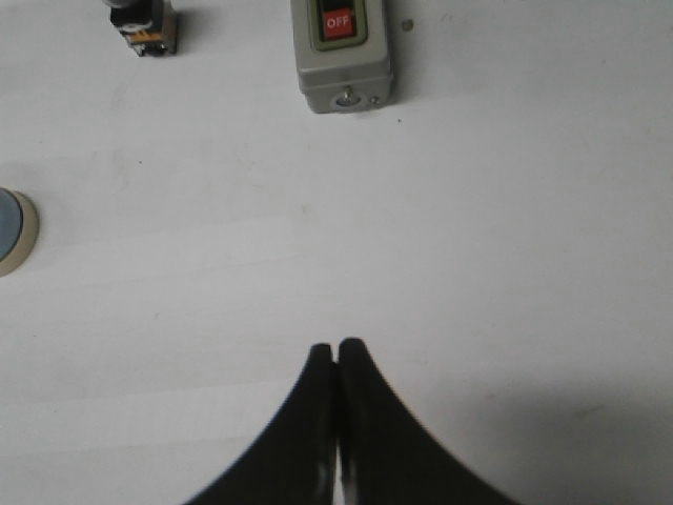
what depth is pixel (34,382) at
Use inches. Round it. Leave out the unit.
13

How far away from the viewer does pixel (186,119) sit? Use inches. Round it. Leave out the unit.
15

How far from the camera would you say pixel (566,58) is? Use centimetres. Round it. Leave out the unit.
35

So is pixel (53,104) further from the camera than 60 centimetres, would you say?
no

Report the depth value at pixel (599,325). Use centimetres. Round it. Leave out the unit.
30

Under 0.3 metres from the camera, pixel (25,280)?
no

